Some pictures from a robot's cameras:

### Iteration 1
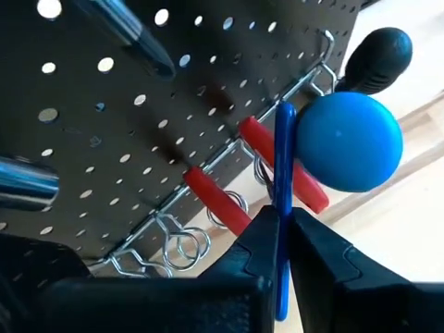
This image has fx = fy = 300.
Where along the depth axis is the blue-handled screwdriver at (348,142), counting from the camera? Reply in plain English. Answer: The blue-handled screwdriver at (348,142) sits 3.1 inches from the camera.
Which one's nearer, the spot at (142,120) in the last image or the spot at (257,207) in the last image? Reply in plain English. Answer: When the spot at (142,120) in the last image and the spot at (257,207) in the last image are compared by distance to the camera, the closer is the spot at (142,120) in the last image.

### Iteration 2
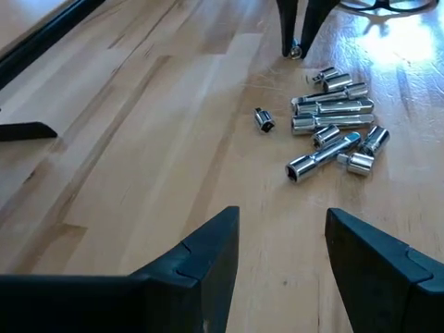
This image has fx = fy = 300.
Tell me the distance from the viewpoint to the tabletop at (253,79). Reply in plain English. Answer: From the lens, the tabletop at (253,79) is about 13.0 inches away.
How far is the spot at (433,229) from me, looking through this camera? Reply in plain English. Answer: Seen from the camera, the spot at (433,229) lies at a depth of 7.3 inches.
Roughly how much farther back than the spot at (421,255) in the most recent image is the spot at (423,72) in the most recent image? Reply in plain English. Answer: With the spot at (421,255) in the most recent image set to zero depth, the spot at (423,72) in the most recent image sits at 9.0 inches.
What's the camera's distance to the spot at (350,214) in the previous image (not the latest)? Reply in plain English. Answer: The spot at (350,214) in the previous image (not the latest) sits 11.9 inches from the camera.

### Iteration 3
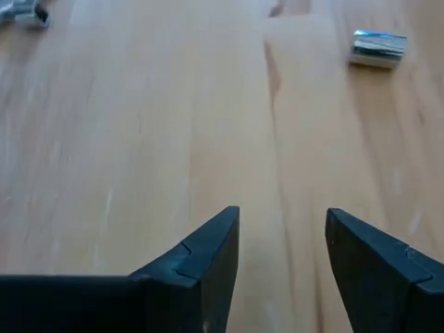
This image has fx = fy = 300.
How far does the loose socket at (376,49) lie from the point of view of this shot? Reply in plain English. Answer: In camera coordinates, the loose socket at (376,49) has a depth of 6.3 inches.
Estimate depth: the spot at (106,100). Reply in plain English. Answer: The photo places the spot at (106,100) at a depth of 7.1 inches.
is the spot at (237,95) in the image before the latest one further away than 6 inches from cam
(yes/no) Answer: Yes.
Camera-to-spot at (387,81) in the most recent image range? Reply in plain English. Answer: From the lens, the spot at (387,81) in the most recent image is about 6.2 inches away.
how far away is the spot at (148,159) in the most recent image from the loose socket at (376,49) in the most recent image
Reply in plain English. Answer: The distance of the loose socket at (376,49) in the most recent image from the spot at (148,159) in the most recent image is about 5.5 inches.
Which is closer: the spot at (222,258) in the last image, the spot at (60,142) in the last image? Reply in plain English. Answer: Of the spot at (222,258) in the last image and the spot at (60,142) in the last image, the lower depth value goes to the spot at (222,258) in the last image.
